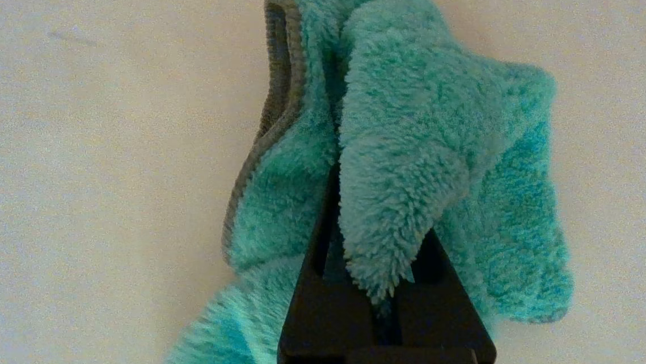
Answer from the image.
Is pixel (644, 64) or is pixel (261, 185) the farther one from the camera?
pixel (644, 64)
between pixel (284, 214) and the tabletop at (110, 146) which is further from camera
the tabletop at (110, 146)
What's the camera's distance to pixel (453, 227)? Measure in millimetres.
124 millimeters
Guess how far pixel (280, 183) is from the lens. Measure in millimetres.
124 millimeters
Estimate how far from the lens pixel (23, 36) is. Measure in millimetres.
174 millimeters
How far away from the viewer does pixel (596, 344) sit? Measure in millimetres.
151 millimeters
